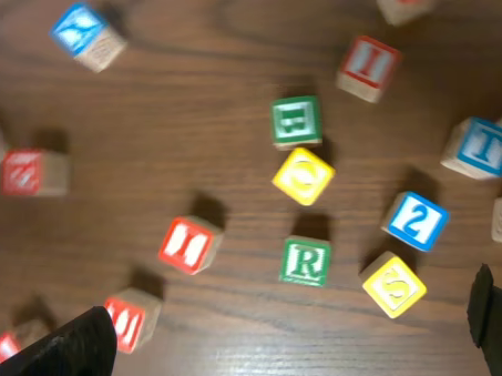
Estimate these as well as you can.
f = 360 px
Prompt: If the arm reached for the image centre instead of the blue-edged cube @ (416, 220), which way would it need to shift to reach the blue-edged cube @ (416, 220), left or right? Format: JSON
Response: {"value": "right"}

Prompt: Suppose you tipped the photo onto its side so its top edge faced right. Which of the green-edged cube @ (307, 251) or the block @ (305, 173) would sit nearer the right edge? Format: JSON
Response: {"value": "the block"}

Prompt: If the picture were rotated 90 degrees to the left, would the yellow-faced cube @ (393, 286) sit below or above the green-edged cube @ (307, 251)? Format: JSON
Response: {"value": "above"}

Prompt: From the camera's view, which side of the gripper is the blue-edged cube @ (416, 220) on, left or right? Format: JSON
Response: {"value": "right"}

